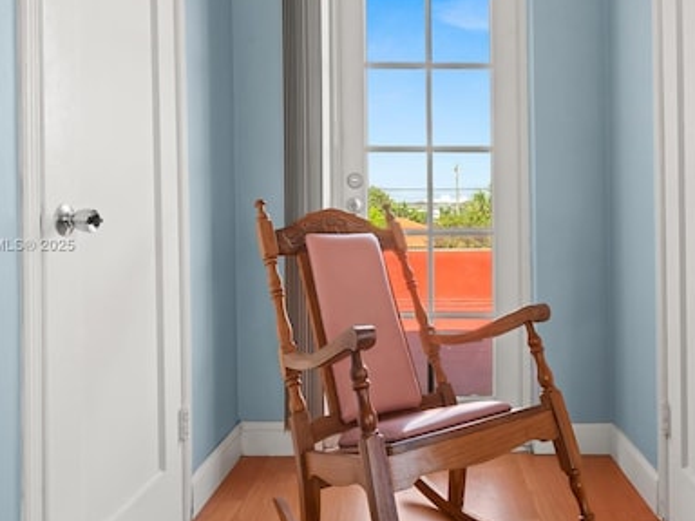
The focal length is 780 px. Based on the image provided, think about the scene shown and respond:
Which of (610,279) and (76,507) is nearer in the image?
(76,507)

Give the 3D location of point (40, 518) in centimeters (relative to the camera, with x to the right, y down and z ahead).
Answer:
(-57, 48, 152)

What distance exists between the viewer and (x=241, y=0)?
9.92 ft

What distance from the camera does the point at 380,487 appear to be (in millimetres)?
1634

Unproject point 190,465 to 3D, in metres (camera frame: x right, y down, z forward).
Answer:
(-0.47, 0.62, 2.41)

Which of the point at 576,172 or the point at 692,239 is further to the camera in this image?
the point at 576,172

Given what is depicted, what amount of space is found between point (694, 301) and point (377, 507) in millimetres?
1003

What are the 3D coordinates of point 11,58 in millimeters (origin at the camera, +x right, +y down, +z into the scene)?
(-595, -361, 1442)

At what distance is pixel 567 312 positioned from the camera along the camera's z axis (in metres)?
2.91

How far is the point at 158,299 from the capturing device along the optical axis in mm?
2217

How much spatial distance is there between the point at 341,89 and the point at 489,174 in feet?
2.22

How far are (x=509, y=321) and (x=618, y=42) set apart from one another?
1257mm

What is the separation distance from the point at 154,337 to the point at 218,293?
2.07 ft

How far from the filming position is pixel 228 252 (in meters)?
2.95

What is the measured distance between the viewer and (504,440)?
6.00 ft

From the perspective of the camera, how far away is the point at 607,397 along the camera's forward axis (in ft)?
9.55

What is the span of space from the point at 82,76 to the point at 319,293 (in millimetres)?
788

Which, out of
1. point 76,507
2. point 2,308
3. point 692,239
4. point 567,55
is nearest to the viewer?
point 2,308

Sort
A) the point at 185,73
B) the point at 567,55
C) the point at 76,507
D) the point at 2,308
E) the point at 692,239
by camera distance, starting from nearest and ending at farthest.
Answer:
the point at 2,308 → the point at 76,507 → the point at 692,239 → the point at 185,73 → the point at 567,55

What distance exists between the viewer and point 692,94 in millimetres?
1965

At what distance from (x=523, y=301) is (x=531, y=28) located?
106 centimetres

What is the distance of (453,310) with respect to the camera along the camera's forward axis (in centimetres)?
307

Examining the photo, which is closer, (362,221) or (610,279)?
(362,221)
